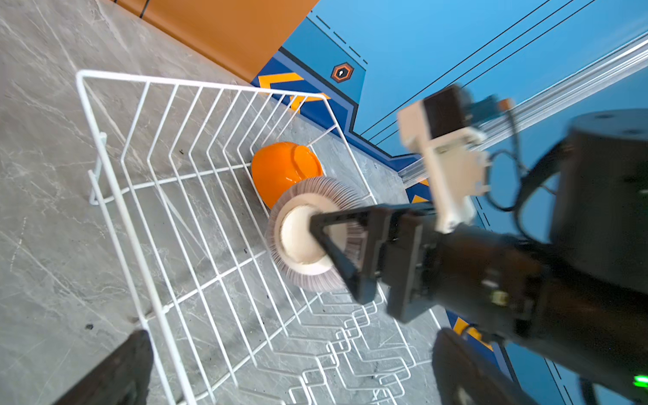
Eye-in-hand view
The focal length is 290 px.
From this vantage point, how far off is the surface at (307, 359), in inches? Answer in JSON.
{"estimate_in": 15.0}
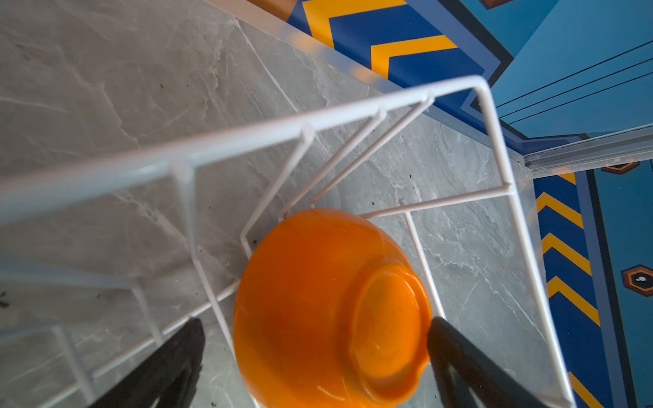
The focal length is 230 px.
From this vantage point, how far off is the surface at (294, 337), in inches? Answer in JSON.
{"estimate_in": 3.8}
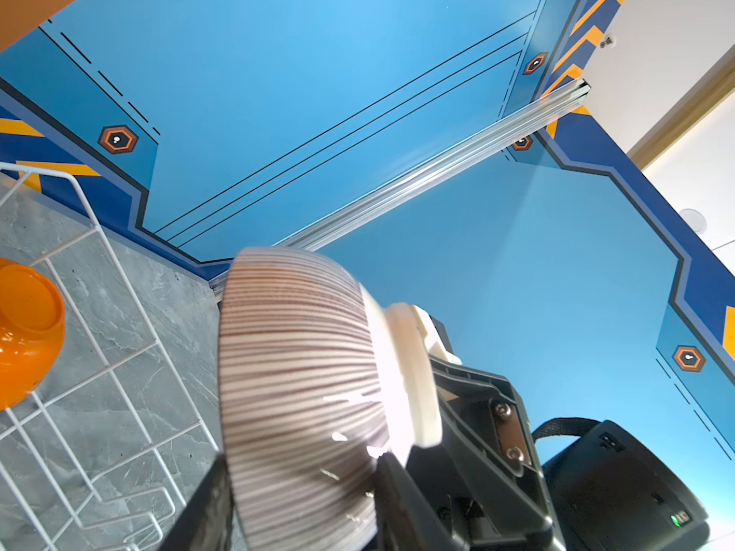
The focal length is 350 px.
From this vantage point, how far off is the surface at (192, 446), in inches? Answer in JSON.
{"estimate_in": 18.1}
